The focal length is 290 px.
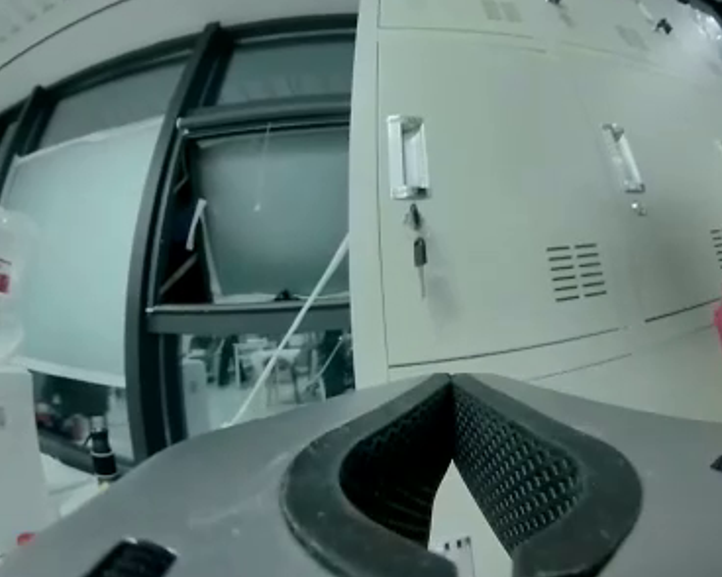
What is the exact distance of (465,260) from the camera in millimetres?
273

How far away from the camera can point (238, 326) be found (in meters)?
1.040

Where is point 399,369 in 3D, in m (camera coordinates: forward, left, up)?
(0.269, -0.033, -0.074)

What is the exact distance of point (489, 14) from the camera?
31.0cm

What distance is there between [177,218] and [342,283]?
2.540ft

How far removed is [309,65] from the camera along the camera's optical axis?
1.369m

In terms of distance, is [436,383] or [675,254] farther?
[675,254]

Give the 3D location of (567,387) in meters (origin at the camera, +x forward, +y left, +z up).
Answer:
(0.243, -0.194, -0.107)

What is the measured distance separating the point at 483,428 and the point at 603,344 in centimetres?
25.7

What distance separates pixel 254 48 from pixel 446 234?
6.264 ft

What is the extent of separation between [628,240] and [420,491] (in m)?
0.345

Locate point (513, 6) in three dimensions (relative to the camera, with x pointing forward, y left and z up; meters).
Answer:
(0.309, -0.229, 0.470)

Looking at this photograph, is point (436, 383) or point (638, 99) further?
point (638, 99)

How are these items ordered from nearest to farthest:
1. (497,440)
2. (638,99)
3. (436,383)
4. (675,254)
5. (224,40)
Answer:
(497,440), (436,383), (675,254), (638,99), (224,40)

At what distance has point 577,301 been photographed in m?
0.251

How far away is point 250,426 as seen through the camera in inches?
3.39

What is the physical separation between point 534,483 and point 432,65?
16.55 inches

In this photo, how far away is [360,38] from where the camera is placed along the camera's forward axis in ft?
1.068

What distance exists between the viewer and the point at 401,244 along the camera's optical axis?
0.283 m

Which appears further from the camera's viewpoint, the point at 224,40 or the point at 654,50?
the point at 224,40

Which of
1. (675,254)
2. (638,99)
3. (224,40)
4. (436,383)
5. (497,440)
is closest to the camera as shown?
(497,440)

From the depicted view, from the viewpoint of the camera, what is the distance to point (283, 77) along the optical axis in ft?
4.526

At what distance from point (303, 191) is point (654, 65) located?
1.269m
